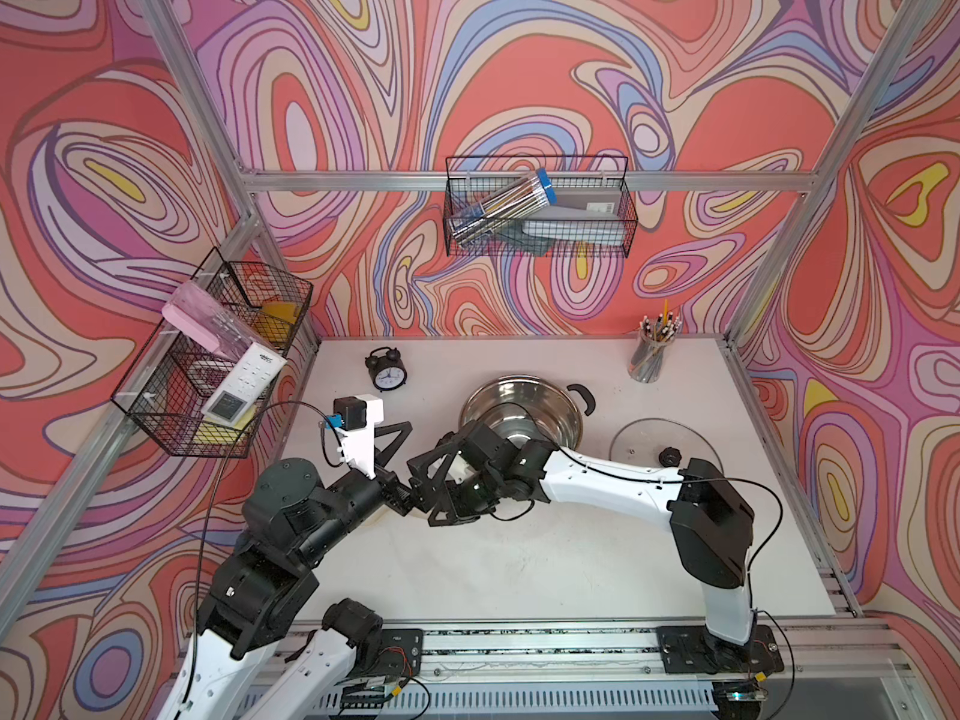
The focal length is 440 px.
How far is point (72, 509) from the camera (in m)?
0.545
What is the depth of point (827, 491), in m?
0.910
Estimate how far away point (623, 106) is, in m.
0.836
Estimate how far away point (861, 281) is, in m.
0.818
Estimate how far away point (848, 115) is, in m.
0.818
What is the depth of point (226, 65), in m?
0.763
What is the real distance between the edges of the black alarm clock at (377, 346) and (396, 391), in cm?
12.5
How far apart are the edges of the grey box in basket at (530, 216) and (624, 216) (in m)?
0.209
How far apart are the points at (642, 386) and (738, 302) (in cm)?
36.0
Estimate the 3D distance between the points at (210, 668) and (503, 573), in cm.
52.3
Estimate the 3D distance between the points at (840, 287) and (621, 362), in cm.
48.3
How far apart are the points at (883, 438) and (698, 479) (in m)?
0.525
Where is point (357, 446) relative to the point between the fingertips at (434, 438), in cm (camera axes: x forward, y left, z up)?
-9.7, 7.1, 0.4
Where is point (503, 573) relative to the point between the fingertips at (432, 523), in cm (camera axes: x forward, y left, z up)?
5.8, -12.4, -11.4
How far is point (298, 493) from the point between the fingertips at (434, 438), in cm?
20.6
